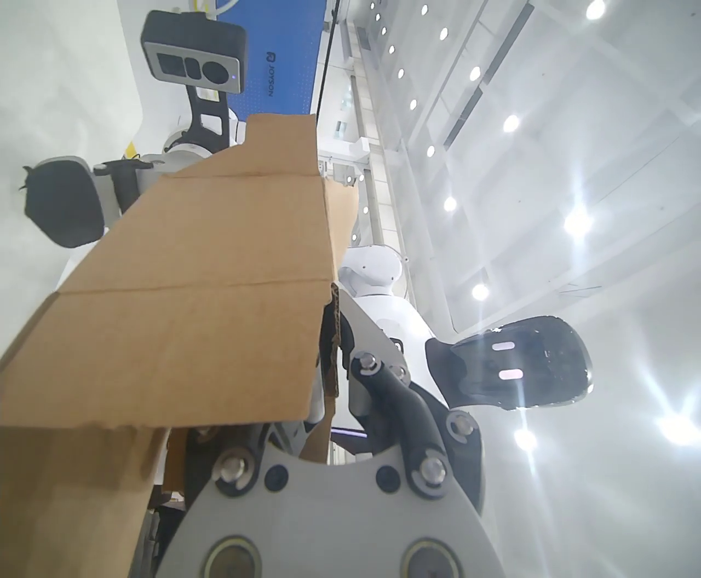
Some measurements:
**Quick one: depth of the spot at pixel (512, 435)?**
The depth is 3625 mm.

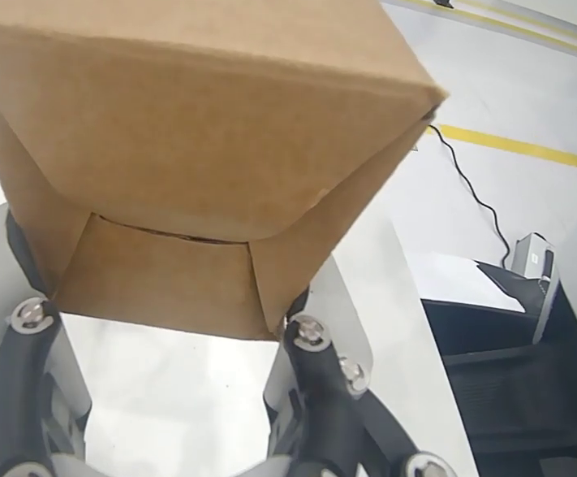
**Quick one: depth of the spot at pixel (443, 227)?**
The depth is 1543 mm.

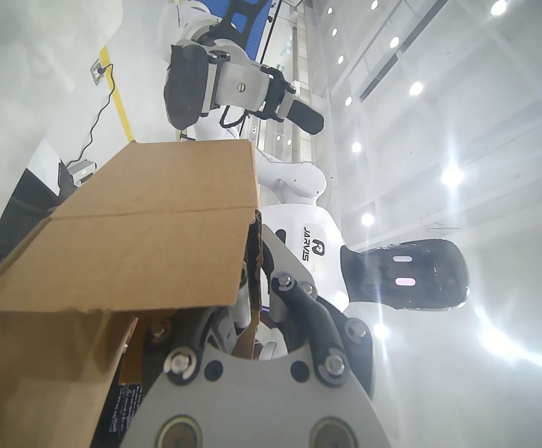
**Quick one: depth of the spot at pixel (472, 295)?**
The depth is 2707 mm.

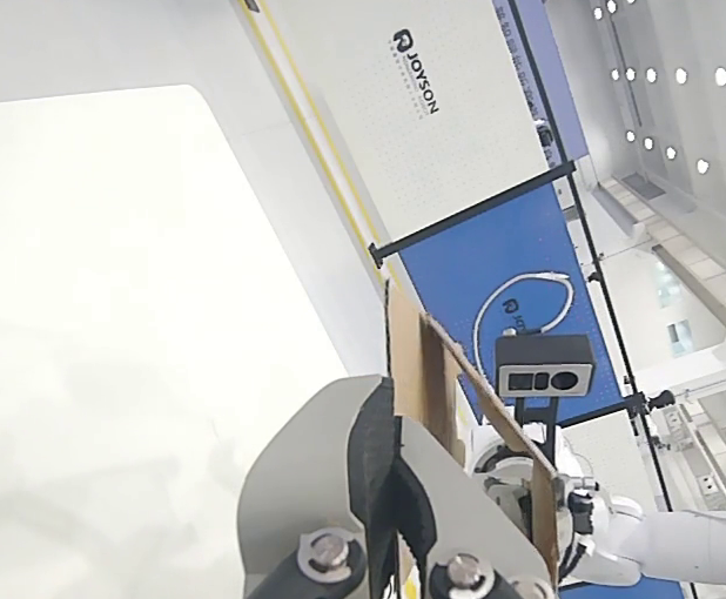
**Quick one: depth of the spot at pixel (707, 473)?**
The depth is 5294 mm.

